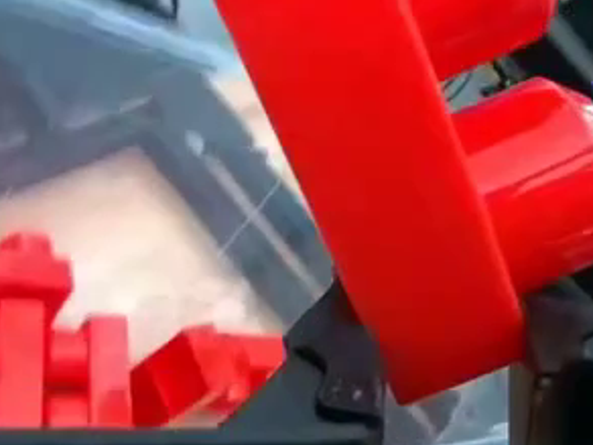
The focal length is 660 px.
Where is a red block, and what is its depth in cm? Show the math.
Pixel: (181, 376)
Opposite edges: (157, 351), (198, 409)
Size in pixels = √((198 - 157)² + (409 - 351)²) = 71 px
Physical size ≈ 3.4 cm
Distance from the camera = focal length × physical size / size in pixels = 660 × 3.4 / 71 = 31.6 cm
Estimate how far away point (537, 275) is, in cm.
8.7
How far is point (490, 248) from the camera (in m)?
0.079
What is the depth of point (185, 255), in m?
0.426
